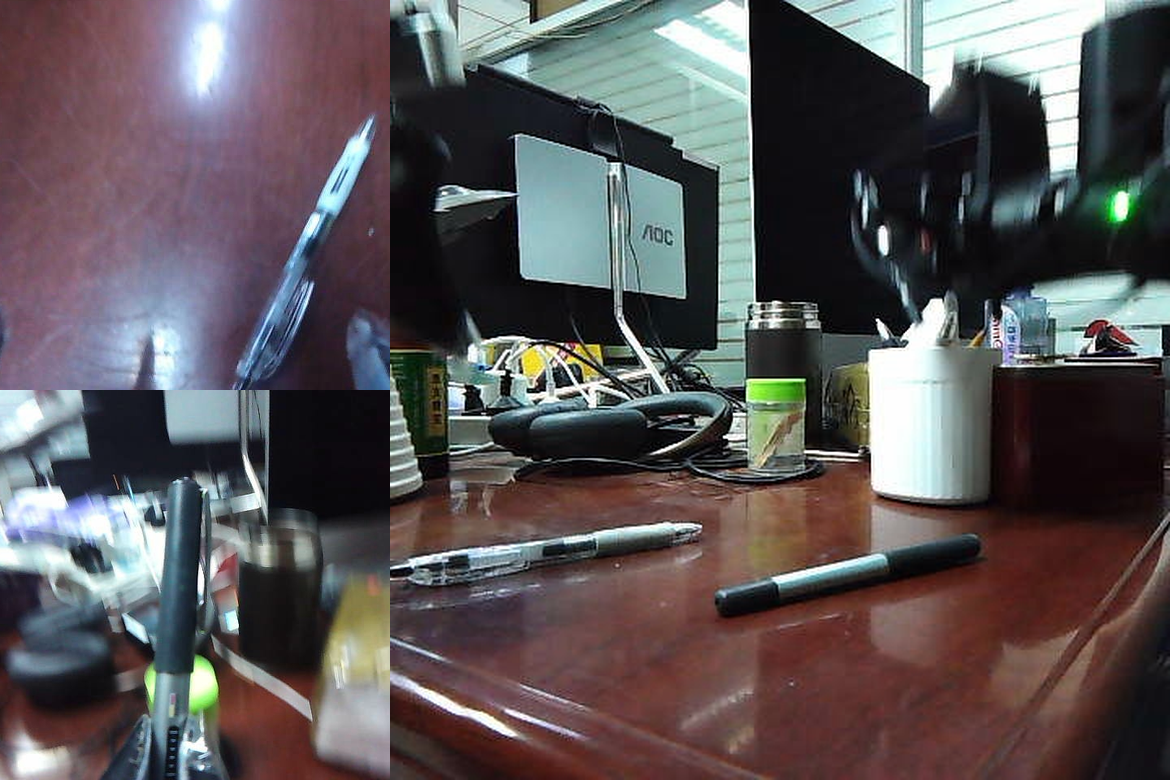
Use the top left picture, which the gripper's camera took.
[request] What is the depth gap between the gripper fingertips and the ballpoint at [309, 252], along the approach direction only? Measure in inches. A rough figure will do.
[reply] About 4 in.
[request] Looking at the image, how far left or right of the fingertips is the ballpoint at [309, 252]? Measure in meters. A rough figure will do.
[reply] 0.05 m to the right.
